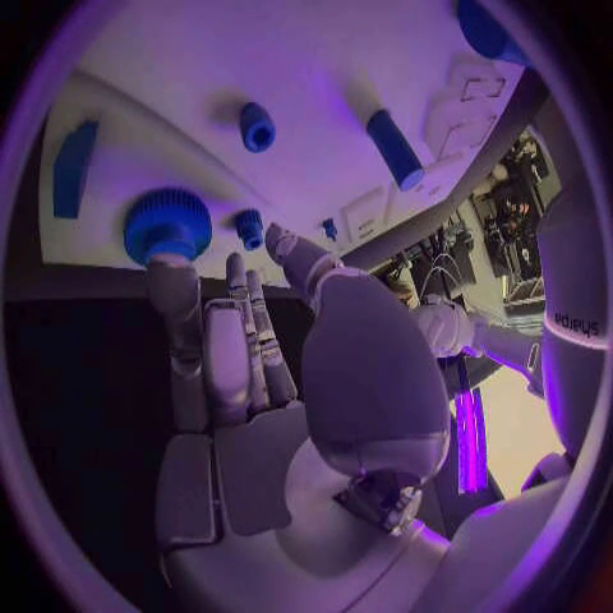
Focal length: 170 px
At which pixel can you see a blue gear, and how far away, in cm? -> column 166, row 224, 7.9 centimetres
